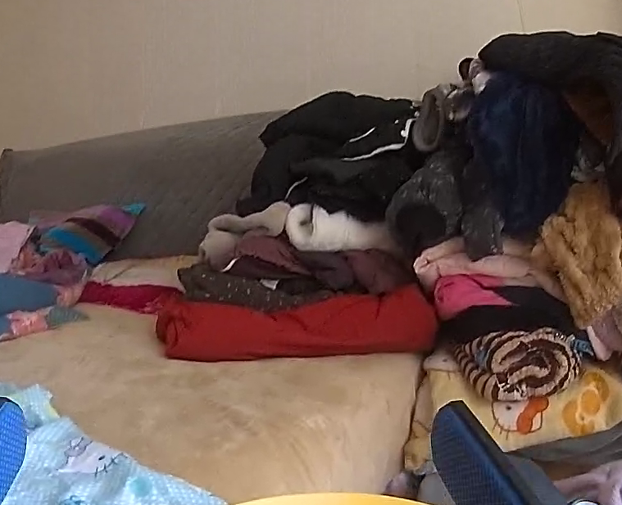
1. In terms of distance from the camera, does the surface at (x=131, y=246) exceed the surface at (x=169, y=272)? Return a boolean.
true
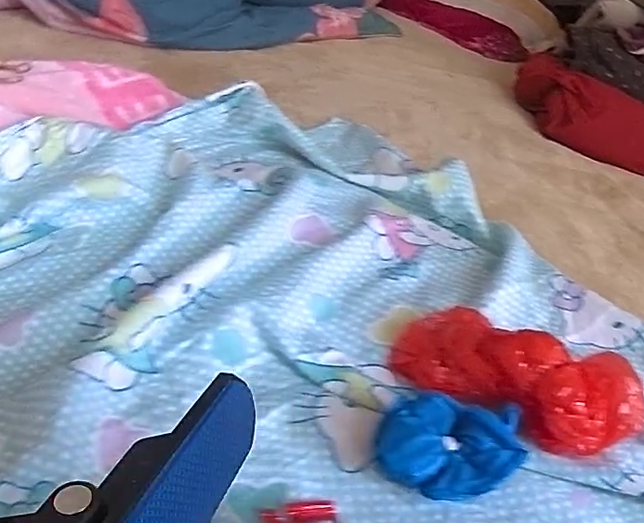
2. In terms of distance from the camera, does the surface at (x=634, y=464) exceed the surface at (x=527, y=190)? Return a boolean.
false
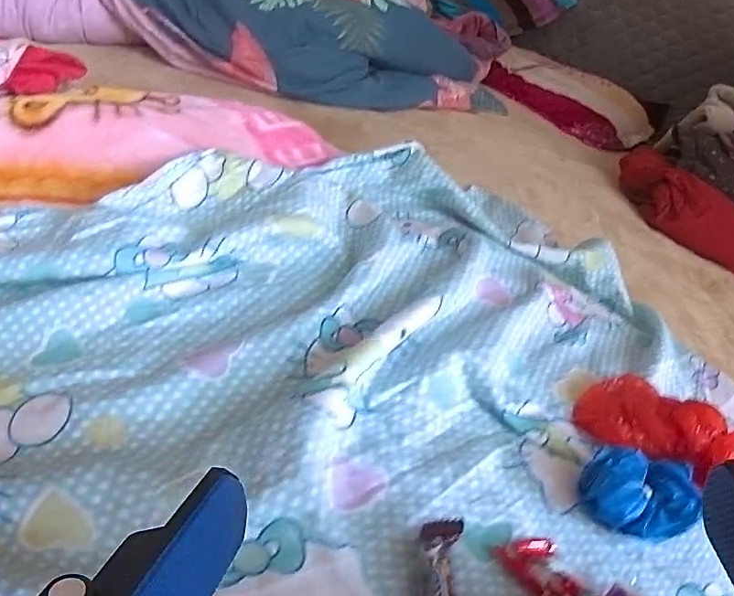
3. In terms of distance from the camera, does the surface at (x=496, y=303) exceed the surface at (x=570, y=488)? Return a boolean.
true
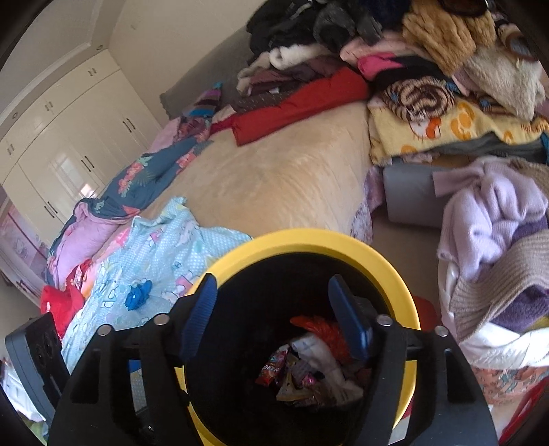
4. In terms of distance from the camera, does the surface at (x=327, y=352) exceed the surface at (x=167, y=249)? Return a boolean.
false
